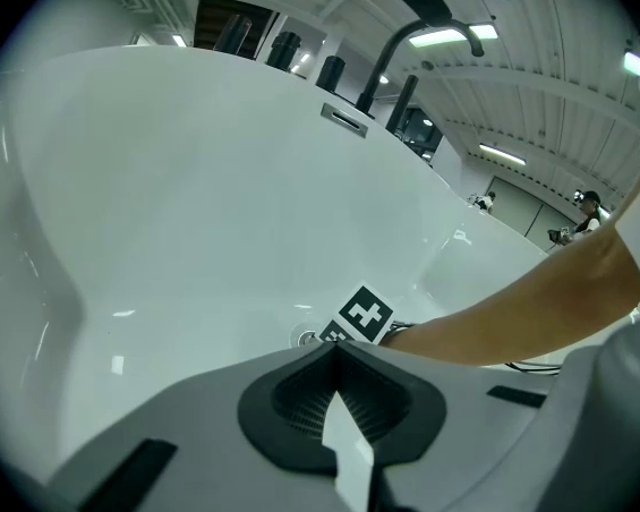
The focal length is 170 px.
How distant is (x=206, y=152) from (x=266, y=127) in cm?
10.4

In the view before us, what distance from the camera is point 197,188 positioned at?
0.24m

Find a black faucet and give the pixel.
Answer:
[385, 60]

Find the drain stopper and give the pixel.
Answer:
(307, 339)

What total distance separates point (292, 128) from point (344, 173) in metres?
0.14

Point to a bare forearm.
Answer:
[512, 308]

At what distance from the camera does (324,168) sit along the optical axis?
316 mm

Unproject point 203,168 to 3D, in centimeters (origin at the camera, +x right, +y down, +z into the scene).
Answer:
(-18.6, -14.0, 23.0)

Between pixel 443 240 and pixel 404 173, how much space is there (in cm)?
39.6

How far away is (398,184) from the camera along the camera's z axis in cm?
39.9

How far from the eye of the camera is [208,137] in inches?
8.36

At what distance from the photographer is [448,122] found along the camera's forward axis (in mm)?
2590

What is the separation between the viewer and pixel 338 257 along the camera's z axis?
17.01 inches

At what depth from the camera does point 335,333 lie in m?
0.19

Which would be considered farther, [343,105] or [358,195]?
[358,195]

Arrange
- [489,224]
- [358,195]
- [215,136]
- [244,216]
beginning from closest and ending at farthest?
[215,136], [244,216], [358,195], [489,224]

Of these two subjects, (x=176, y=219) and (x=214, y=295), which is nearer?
(x=176, y=219)

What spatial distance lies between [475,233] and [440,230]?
157 millimetres

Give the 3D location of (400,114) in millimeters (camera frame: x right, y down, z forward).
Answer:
(204, -374, 349)

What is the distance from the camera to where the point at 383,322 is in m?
0.19
